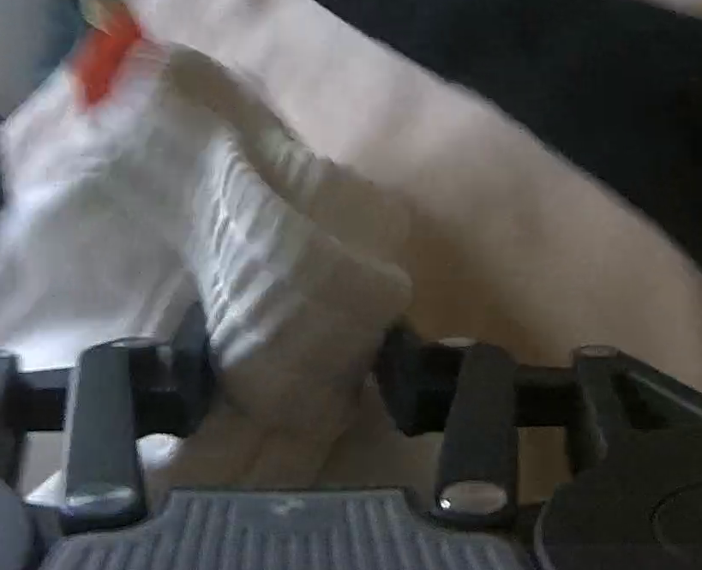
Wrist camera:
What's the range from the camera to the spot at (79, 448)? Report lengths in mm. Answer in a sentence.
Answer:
From the viewpoint of this photo, the spot at (79, 448) is 69 mm away.
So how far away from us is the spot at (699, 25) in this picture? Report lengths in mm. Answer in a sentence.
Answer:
In camera coordinates, the spot at (699, 25) has a depth of 213 mm.
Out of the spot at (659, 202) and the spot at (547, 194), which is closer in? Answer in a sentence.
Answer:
Between the spot at (659, 202) and the spot at (547, 194), the one closer to the camera is the spot at (659, 202).
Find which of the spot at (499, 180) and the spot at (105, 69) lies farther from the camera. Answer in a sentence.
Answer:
Of the spot at (499, 180) and the spot at (105, 69), the one sitting further away is the spot at (105, 69).
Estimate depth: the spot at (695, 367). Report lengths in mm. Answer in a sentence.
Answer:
The spot at (695, 367) appears at a camera distance of 159 mm.
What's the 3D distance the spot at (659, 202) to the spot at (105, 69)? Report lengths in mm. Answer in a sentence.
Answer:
Taking depth into account, the spot at (659, 202) and the spot at (105, 69) are 547 mm apart.
